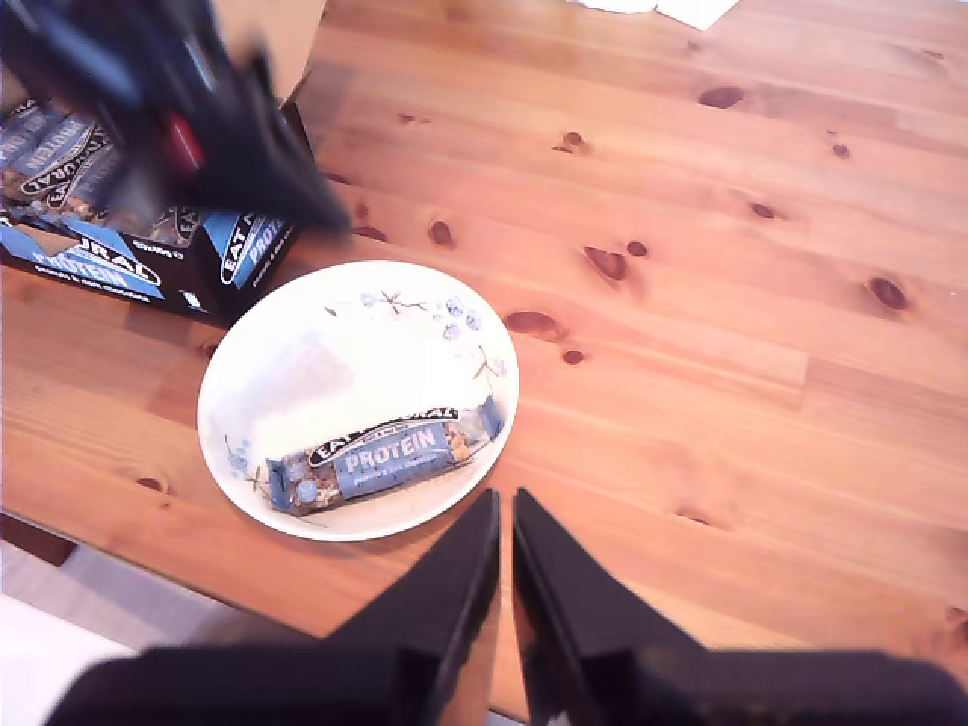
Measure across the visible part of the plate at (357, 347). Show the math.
Physical span ≈ 19.3 cm
Edges: (198, 401), (516, 401)
Span in pixels = 516 - 198 = 318 px
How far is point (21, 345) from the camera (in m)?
0.486
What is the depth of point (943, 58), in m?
0.636
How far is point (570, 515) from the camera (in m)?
0.411
